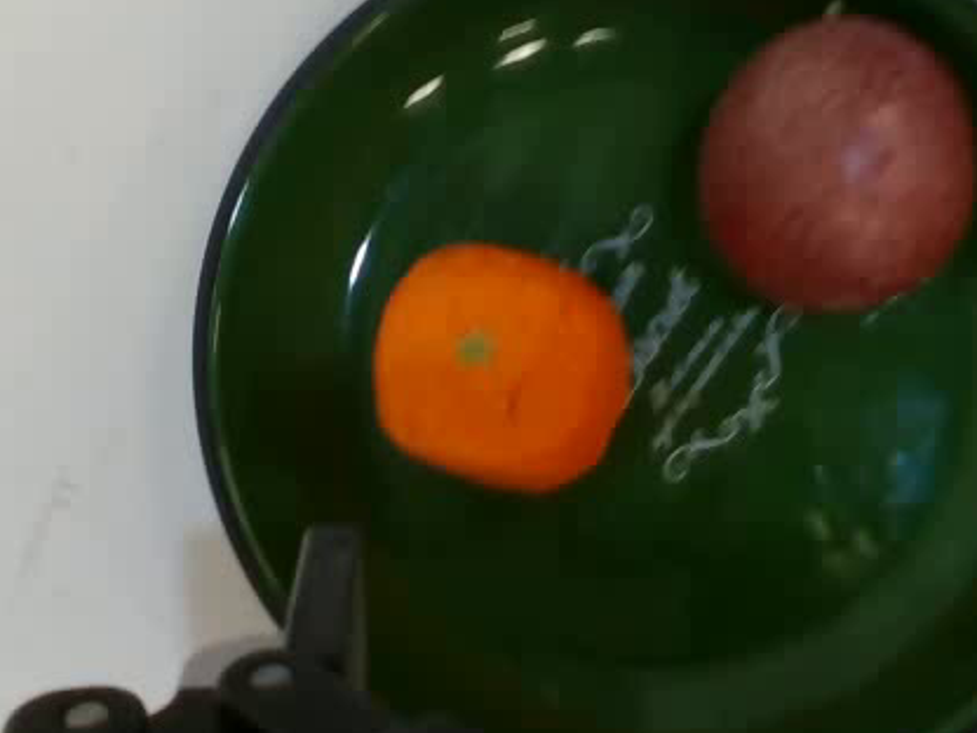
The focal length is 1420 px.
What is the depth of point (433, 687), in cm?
35.7
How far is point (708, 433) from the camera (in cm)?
35.8
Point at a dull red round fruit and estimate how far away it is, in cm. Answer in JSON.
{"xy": [837, 158], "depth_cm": 30.3}
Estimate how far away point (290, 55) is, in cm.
39.6
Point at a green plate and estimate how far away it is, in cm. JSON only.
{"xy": [290, 454], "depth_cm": 36.8}
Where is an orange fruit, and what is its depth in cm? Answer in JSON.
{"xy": [501, 370], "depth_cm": 32.2}
